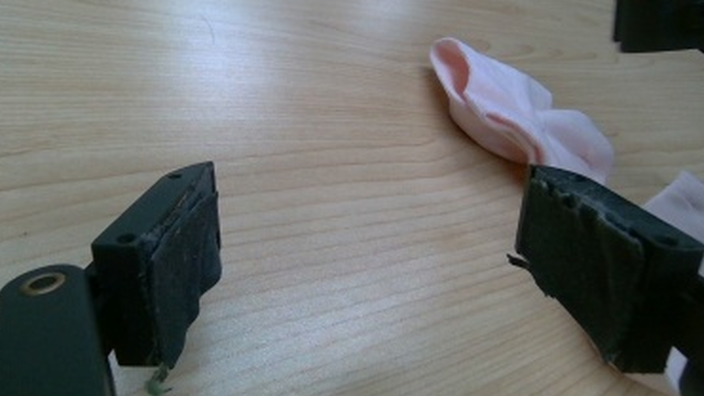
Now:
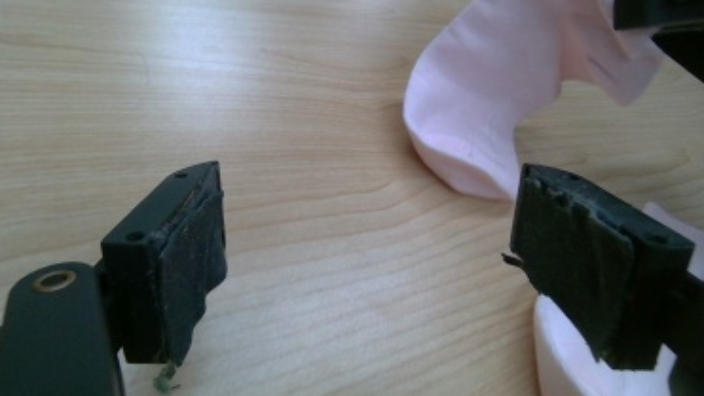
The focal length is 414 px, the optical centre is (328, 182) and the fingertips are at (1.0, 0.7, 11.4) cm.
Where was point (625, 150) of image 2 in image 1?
[655, 128]
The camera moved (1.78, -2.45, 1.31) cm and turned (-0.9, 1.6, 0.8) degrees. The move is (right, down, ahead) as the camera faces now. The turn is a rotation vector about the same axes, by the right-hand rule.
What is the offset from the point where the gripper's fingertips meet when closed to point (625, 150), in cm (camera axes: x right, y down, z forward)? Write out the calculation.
In image 1: (655, 128)
Lens distortion: small
Without the rotation = (655, 128) rotated by (0.9, -1.6, -0.8) degrees = (637, 118)
Parallax in y = 118 - 150 = -32 px
Pixels from centre = 118 - 182 = -64 px
Depth = (focal length * move down - pixels from centre * move ahead) / parallax = (414 * (-2.45) - (-64) * 1.31) / (-32) = (-1014.3 - (-83.84)) / (-32) = -930.46 / (-32) = 29.1 cm
Right of the camera ≈ 21.1 cm
Down from the camera ≈ -2.2 cm
Offset = (right, down, depth) - fingertips = (21.1, -2.2, 29.1) - (1.0, 0.7, 11.4) = (20.1, -2.9, 17.7) cm
Between the fingers? no
